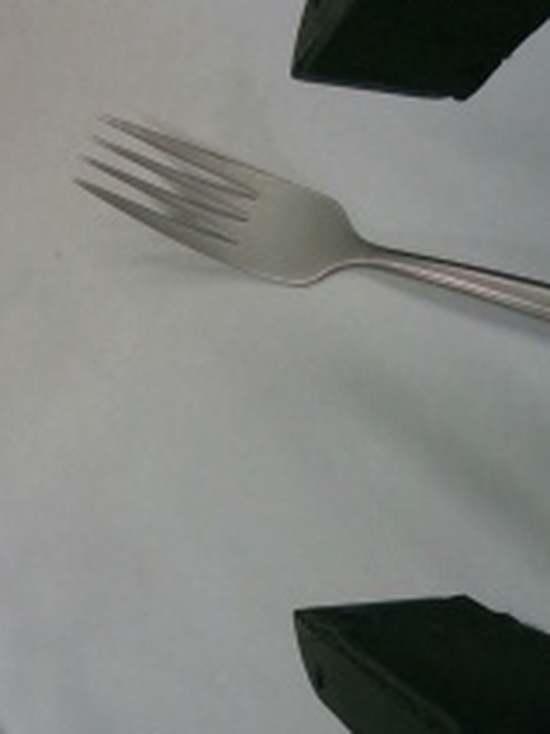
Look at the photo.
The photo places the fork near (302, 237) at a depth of 179mm.
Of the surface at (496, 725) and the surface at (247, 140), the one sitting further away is the surface at (247, 140).
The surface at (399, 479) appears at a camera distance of 162mm.
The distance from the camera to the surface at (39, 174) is 207mm.
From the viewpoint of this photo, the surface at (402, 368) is 166mm away.
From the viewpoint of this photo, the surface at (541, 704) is 67mm away.
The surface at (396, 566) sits 159mm from the camera.
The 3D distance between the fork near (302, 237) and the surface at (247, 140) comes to 30mm.
